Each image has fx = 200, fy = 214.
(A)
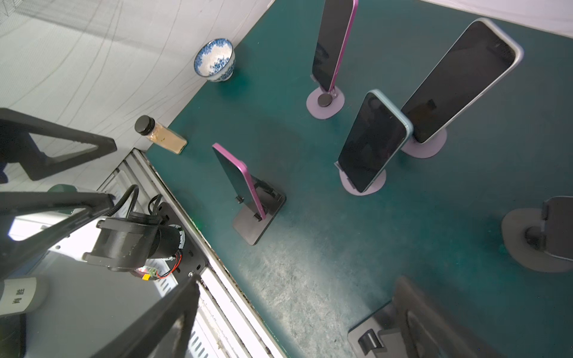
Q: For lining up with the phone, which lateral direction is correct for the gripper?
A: Right.
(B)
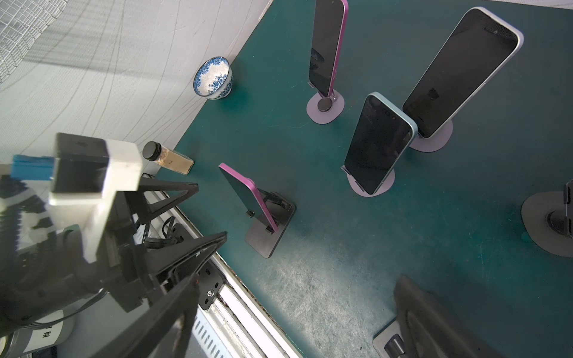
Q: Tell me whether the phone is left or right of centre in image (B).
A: Right.
